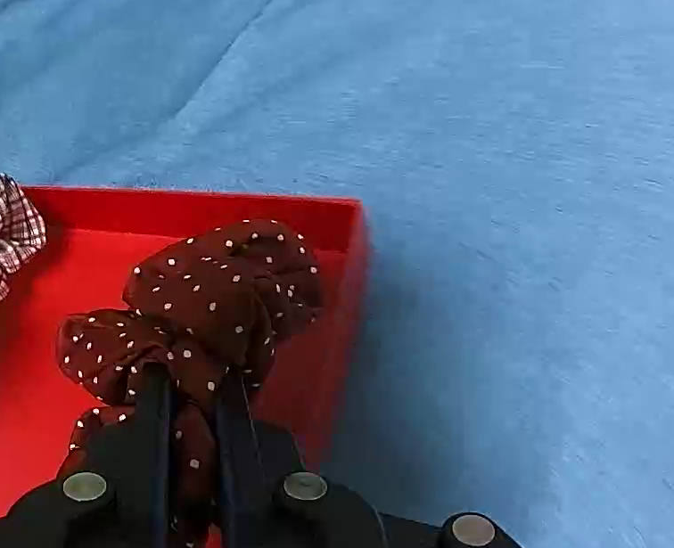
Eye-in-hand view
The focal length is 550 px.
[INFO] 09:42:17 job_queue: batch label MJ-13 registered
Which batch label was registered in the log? MJ-13
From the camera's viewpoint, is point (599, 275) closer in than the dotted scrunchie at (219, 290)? Nope.
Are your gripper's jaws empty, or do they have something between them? They have dark red dotted fabric between them.
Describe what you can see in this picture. A black gripper has a dark red scrunchie with white dots between its jaws at a red tray on a blue cloth, with a piece of checked fabric at the left edge.
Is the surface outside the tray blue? Yes, it's blue.
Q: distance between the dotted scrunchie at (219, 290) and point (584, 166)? Around 0.170 meters.
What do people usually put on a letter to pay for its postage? A stamp
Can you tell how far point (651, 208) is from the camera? Around 0.202 meters.
